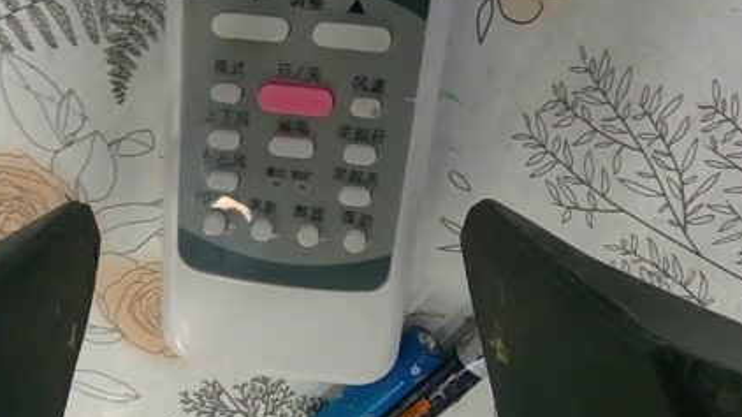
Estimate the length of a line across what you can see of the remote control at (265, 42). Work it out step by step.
Actual span: about 5.3 cm
Endpoints: (167, 28), (442, 67)
Span in the image = sqrt((442 - 167)^2 + (67 - 28)^2) = 278 px
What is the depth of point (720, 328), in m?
0.085
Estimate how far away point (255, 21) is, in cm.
14.1
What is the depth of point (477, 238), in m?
0.141
